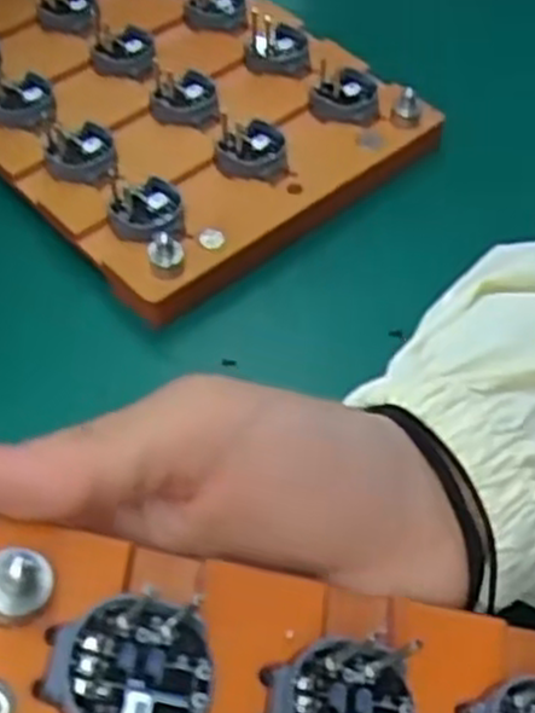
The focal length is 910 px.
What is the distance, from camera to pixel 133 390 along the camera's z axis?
12.49 inches

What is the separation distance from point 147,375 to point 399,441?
0.14 metres

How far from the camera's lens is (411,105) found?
1.173 ft

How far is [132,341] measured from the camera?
32.3 centimetres

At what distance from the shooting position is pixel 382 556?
19.3cm

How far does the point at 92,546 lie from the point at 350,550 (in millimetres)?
54

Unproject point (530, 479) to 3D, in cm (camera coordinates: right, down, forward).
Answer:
(6.3, 2.9, 21.6)

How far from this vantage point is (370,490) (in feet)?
0.62

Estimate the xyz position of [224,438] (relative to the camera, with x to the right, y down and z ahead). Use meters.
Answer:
(-0.009, 0.016, 0.180)

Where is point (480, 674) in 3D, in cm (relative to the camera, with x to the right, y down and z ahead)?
(4.4, 6.5, 18.5)

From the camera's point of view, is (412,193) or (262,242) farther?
(412,193)

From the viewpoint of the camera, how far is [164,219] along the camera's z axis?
32.5cm

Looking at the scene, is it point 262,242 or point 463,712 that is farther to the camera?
point 262,242

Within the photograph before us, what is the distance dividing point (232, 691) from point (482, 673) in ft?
0.17

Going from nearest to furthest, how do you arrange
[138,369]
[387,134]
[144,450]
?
[144,450] → [138,369] → [387,134]

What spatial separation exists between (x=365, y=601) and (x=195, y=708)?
44 mm

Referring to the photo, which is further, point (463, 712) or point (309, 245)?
point (309, 245)

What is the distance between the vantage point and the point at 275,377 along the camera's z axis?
1.096 ft

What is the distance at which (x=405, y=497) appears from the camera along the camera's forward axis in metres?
0.19

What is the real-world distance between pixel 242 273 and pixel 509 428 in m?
0.14

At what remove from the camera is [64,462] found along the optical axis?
6.70 inches

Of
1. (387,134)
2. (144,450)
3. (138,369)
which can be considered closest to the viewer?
(144,450)

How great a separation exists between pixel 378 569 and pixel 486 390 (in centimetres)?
5.5
